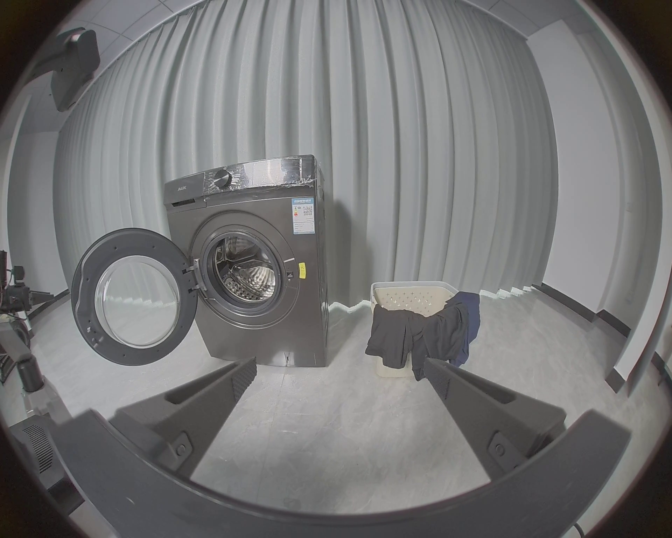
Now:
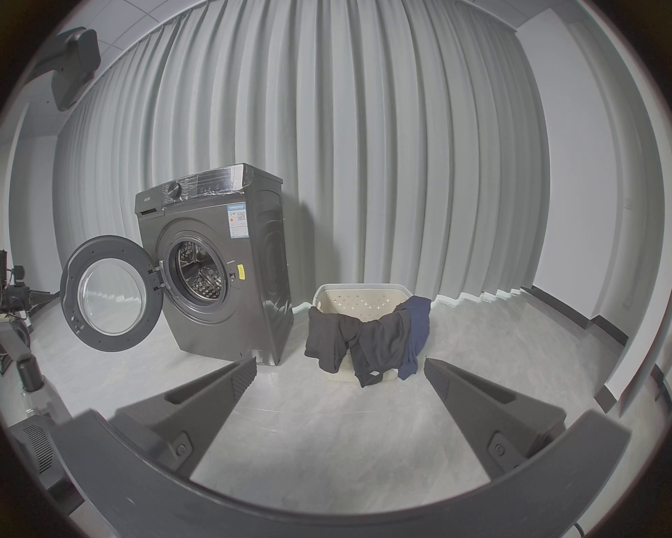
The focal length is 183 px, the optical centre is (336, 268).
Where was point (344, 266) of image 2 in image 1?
[377, 264]
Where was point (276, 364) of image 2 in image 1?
[323, 365]
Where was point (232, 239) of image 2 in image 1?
[294, 235]
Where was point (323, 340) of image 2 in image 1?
[389, 337]
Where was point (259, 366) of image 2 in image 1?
[305, 369]
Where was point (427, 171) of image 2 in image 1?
[454, 174]
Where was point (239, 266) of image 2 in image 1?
[301, 264]
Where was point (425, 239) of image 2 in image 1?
[451, 238]
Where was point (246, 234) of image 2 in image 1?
[312, 231]
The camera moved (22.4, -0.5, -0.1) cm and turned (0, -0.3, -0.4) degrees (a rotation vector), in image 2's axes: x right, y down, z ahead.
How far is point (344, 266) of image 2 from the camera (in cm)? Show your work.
In image 1: (377, 264)
Lens distortion: small
Corrected for the turn = (377, 264) rotated by (0, 0.3, 0.4) degrees = (378, 264)
Disparity in x = 378 - 344 = 34 px
Pixels from centre = 378 - 336 = 42 px
Depth = (focal length * move right - pixels from centre * move ahead) / disparity = (183 * 22.4 - 42 * (-0.1)) / 34 = (4099.2 - (-4.2)) / 34 = 4103.4 / 34 = 120.7 cm
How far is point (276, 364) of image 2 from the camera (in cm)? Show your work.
In image 1: (323, 365)
Lens distortion: too large to triangulate
Estimated depth: about 75.9 cm
